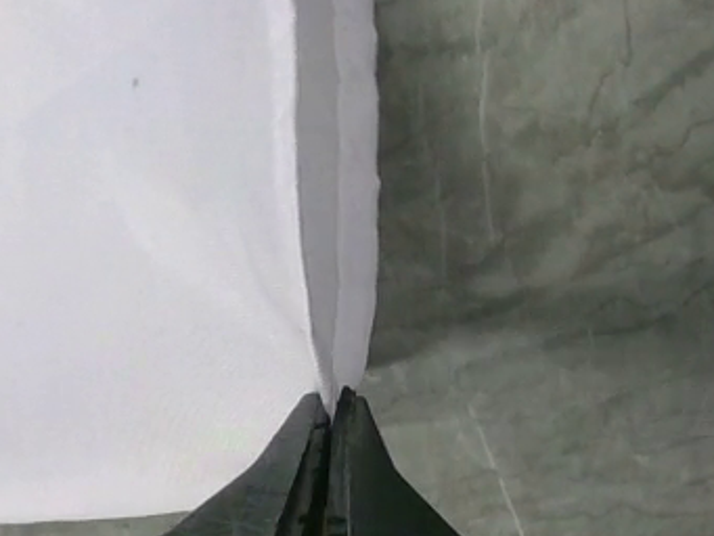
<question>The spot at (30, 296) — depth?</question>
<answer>19.8 centimeters</answer>
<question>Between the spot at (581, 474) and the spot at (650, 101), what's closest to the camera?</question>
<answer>The spot at (650, 101)</answer>
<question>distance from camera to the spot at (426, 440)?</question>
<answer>18.3 centimeters</answer>
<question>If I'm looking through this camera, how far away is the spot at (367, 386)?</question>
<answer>18.3 centimeters</answer>
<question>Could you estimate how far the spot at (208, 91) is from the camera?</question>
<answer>16.6 centimeters</answer>
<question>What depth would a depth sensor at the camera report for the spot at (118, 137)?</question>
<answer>17.5 centimeters</answer>
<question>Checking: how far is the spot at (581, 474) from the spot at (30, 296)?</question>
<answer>13.4 centimeters</answer>
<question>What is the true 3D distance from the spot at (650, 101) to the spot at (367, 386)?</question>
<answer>8.4 centimeters</answer>
